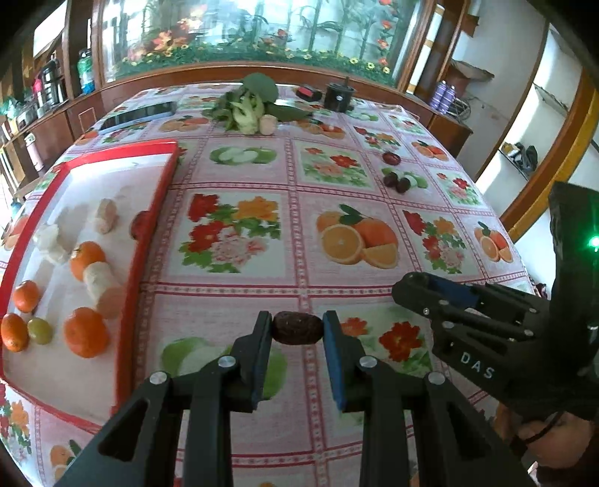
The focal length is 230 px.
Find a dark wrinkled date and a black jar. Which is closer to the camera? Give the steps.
Dark wrinkled date: at (297, 329), depth: about 11.1 cm
Black jar: at (337, 96), depth: about 40.6 cm
Compare the depths: 11.1 < 40.6
Closer: dark wrinkled date
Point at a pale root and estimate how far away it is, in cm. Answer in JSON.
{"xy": [267, 125], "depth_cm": 29.5}
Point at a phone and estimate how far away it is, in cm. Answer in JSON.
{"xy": [138, 114], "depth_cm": 31.0}
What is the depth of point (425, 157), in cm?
36.8
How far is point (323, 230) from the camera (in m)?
0.218
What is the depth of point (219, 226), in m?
0.199
